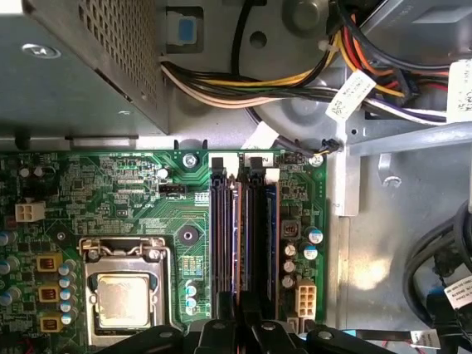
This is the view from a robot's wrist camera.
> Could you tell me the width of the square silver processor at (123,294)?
roughly 31mm
